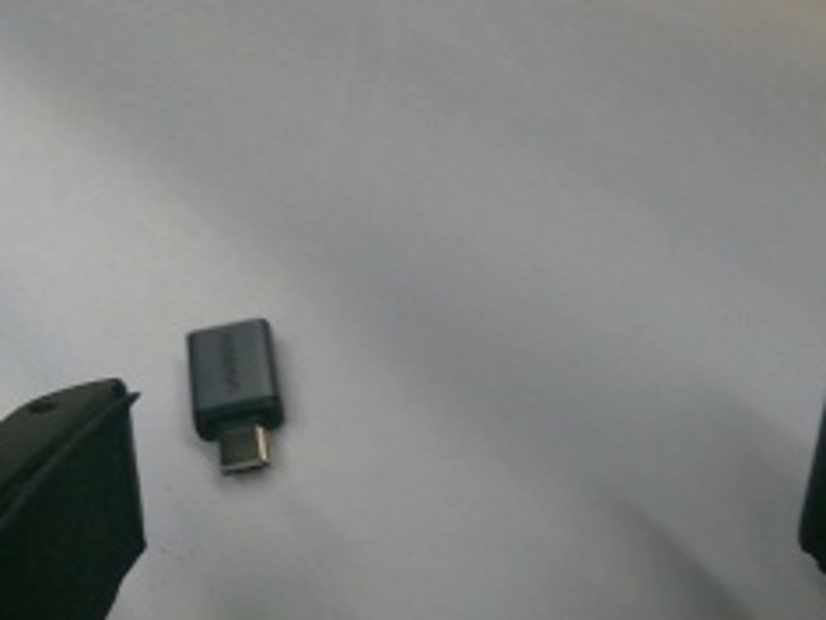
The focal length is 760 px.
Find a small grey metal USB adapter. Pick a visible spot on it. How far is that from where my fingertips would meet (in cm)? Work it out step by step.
Where the fingertips would meet: at (468, 436), depth ≈ 11.2 cm
Small grey metal USB adapter: at (232, 348), depth ≈ 12.9 cm
Ahead = object depth - fingertip depth = 12.9 - 11.2 = 1.7 cm
Right of the fingertips ≈ -3.8 cm
Down from the fingertips ≈ -1.4 cm
Total distance = sqrt(ahead^2 + right^2 + down^2) = sqrt(1.7^2 + (-3.8)^2 + (-1.4)^2) = 4.4 cm
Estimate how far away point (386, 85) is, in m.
0.172
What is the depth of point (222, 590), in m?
0.113
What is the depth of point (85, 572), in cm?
7.9
